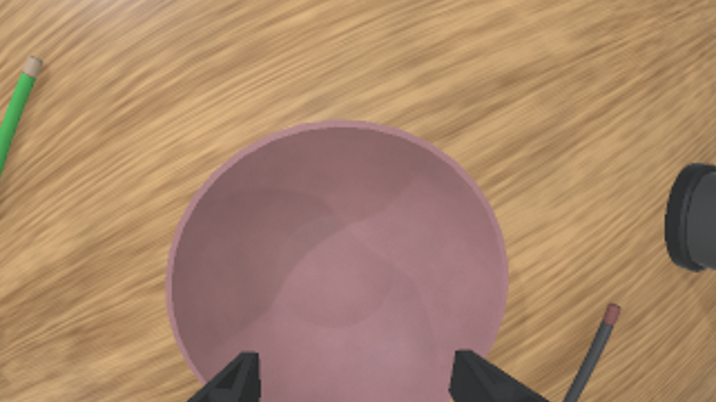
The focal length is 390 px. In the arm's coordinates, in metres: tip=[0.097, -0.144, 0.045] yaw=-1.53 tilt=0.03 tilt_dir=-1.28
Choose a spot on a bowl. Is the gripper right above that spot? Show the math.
Bowl: at (337, 278)
Where the gripper would land: (333, 267)
Gap right in the image ≈ 0.003 m
Gap up in the image ≈ -0.006 m
Image right, in the arm's axes = (cos(yaw), sin(yaw)) = (cos(-1.53), sin(-1.53)) = (0.041, -0.999)
Image up, in the arm's axes = (-sin(yaw), cos(yaw)) = (0.999, 0.041)
Move = gap right × image right + gap up × image up = 0.003 × (0.041, -0.999) + (-0.006) × (0.999, 0.041) = (-0.006, -0.003) m
Target = tip + move = (0.097, -0.144) + (-0.006, -0.003) = (0.091, -0.147) m
Length of the move = √((-0.006)² + (-0.003)²) = 0.007 m
Lined up (within 0.02 m)? 0.007 < 0.02, so yes
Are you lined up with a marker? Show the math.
Marker: at (592, 358)
Where the gripper would land: (333, 267)
Gap right in the image ≈ 0.194 m
Gap up in the image ≈ -0.078 m
Image right, in the arm's axes = (cos(yaw), sin(yaw)) = (cos(-1.53), sin(-1.53)) = (0.041, -0.999)
Image up, in the arm's axes = (-sin(yaw), cos(yaw)) = (0.999, 0.041)
Move = gap right × image right + gap up × image up = 0.194 × (0.041, -0.999) + (-0.078) × (0.999, 0.041) = (-0.070, -0.197) m
Target = tip + move = (0.097, -0.144) + (-0.070, -0.197) = (0.027, -0.341) m
Length of the move = √((-0.070)² + (-0.197)²) = 0.209 m
Lined up (within 0.02 m)? 0.209 ≥ 0.02, so no
